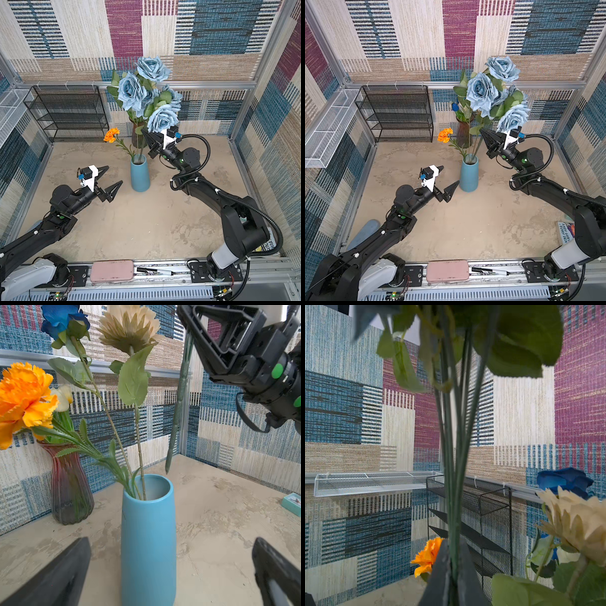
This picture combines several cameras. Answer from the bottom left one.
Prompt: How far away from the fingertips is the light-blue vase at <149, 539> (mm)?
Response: About 141 mm.

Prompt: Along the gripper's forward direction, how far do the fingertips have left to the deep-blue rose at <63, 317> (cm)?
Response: About 25.3 cm.

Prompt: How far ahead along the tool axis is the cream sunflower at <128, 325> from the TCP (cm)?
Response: About 23.2 cm.

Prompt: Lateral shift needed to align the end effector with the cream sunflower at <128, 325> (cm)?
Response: Left 5.5 cm.

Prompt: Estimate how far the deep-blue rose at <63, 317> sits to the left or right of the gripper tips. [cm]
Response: Left 15.7 cm.

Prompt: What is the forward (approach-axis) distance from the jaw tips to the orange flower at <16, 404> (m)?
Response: About 0.099 m.

